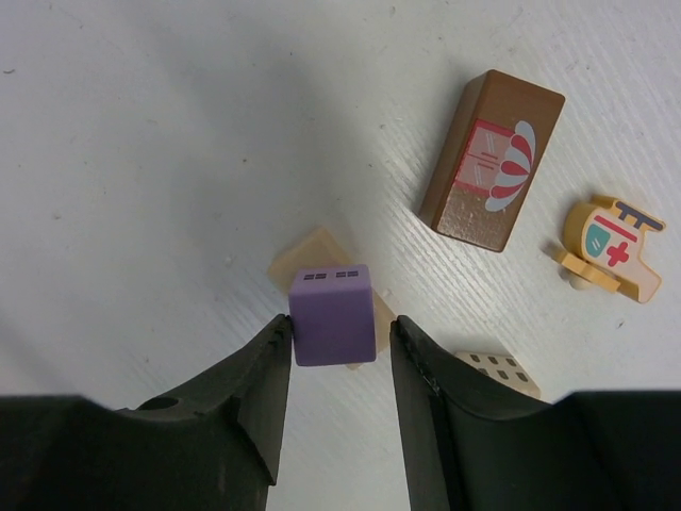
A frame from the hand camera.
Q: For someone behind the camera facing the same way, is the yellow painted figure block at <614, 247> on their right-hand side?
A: yes
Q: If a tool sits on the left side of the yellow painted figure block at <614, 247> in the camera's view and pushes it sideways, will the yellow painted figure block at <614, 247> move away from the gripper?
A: yes
